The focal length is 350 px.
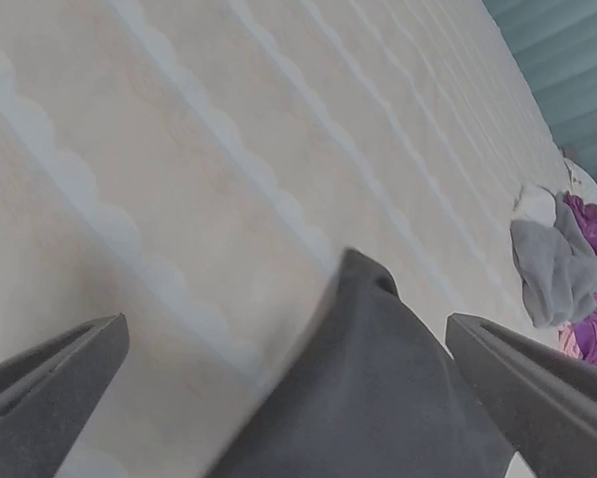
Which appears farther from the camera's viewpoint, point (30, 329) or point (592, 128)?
point (592, 128)

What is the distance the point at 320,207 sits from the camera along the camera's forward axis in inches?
8.44

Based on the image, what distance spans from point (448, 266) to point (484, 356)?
245 mm

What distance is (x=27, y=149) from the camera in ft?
0.37

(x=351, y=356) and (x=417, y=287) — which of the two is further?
(x=417, y=287)

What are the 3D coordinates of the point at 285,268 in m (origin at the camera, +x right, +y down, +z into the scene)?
(-0.007, 0.016, 0.190)

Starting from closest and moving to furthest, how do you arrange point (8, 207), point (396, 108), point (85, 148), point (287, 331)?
point (8, 207) < point (85, 148) < point (287, 331) < point (396, 108)

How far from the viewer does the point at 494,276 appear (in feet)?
1.25

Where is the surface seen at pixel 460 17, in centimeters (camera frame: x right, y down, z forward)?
(34.0, -43.3, 57.3)

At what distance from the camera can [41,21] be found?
11.4 centimetres

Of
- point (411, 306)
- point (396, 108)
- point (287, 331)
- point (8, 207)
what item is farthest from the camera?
point (396, 108)

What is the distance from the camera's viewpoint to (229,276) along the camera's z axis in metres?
0.17

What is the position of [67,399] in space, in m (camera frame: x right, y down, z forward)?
(-0.051, 0.039, 0.069)

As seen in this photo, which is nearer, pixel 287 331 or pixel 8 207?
pixel 8 207

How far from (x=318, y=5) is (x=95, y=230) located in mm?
250

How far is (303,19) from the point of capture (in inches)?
9.24

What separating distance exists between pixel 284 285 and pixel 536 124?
1.04 meters

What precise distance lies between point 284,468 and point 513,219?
0.47m

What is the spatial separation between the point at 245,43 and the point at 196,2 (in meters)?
0.04

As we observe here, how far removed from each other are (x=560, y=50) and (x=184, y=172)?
5.412ft

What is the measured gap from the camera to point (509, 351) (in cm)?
7.8

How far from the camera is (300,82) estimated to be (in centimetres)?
22.0

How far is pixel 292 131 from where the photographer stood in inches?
8.22
